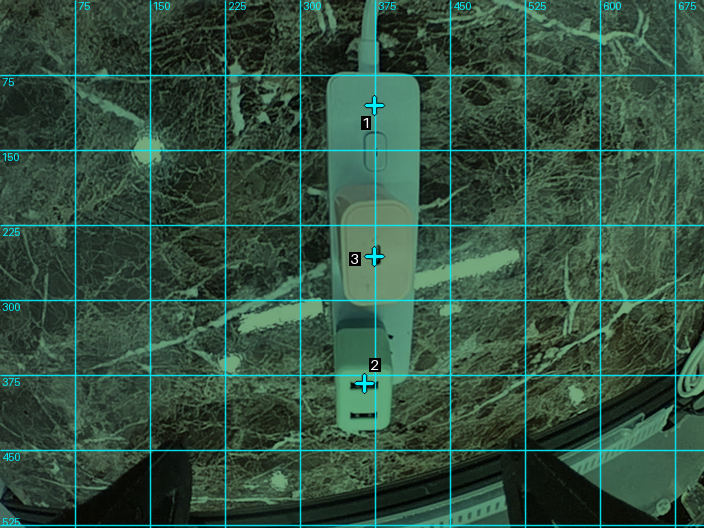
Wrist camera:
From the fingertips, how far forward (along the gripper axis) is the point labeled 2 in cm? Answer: Approximately 6.5 cm
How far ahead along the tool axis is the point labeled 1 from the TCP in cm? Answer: Approximately 11.6 cm
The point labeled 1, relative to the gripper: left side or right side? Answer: Right
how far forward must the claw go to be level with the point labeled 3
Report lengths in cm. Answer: Approximately 7.0 cm
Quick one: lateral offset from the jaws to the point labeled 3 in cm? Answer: Right 0.9 cm
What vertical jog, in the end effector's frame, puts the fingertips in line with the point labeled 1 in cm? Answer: Up 8.8 cm
